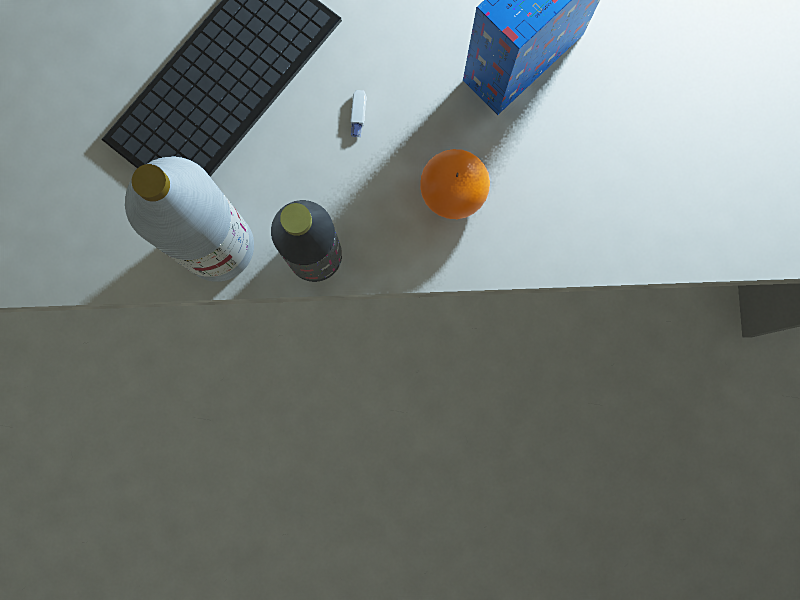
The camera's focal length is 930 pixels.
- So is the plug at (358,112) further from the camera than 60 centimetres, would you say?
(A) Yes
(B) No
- A
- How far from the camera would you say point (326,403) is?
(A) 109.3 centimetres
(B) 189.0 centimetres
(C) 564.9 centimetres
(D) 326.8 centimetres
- B
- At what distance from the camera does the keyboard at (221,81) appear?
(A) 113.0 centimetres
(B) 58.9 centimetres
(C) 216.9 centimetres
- A
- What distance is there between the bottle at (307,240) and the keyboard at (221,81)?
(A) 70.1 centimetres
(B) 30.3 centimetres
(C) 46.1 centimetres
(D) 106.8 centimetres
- B
